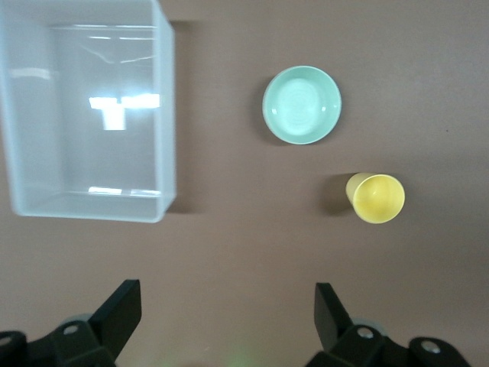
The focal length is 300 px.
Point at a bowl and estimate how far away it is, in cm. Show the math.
Position in the image: (302, 105)
Opposite edges: (262, 105), (341, 105)
Span in pixels = 341 - 262 = 79 px
Actual span: about 12.5 cm
Distance = focal length * actual span / span in pixels = 300 * 12.5 / 79 = 47.5 cm
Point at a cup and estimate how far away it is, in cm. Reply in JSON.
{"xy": [376, 198], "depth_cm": 49.1}
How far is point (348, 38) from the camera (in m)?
0.479
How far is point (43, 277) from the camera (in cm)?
59.4
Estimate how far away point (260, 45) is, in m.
0.489
